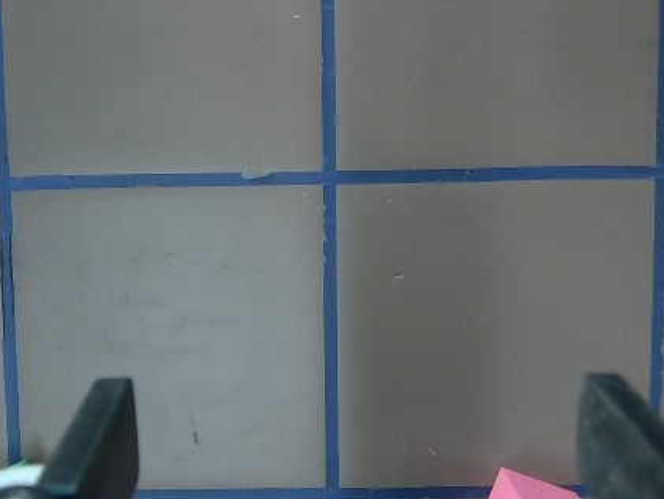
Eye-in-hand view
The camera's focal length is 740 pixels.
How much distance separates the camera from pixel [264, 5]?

Maybe 51.4 centimetres.

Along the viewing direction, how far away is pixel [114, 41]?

51.5 centimetres from the camera.

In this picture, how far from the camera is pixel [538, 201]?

The depth is 53.6 centimetres.

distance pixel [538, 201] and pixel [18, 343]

39.4 centimetres or so.

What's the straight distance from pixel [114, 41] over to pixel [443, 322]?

It's about 31.2 centimetres.

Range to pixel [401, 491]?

About 56.1 centimetres.

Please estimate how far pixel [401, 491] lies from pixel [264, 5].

Somewhere around 36.9 centimetres.

